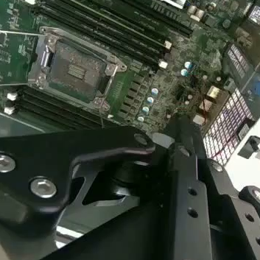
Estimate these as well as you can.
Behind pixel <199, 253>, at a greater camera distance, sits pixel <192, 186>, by 1.1 inches.
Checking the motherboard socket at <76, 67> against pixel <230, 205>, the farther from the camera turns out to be the motherboard socket at <76, 67>.
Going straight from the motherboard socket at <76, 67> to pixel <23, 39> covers 2.5 inches.
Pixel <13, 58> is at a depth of 14.1 inches.
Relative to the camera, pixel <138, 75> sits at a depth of 13.5 inches.
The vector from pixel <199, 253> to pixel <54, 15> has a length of 12.4 inches.
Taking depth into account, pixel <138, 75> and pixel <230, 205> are 10.5 inches apart.
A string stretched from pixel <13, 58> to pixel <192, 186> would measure 12.7 inches.
